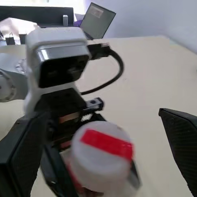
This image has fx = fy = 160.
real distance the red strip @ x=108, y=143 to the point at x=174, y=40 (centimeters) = 80.5
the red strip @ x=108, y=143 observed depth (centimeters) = 10.0
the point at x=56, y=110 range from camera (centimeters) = 13.9
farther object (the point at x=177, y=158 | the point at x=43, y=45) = point at x=43, y=45
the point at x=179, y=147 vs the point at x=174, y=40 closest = point at x=179, y=147
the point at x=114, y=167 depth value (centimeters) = 9.3
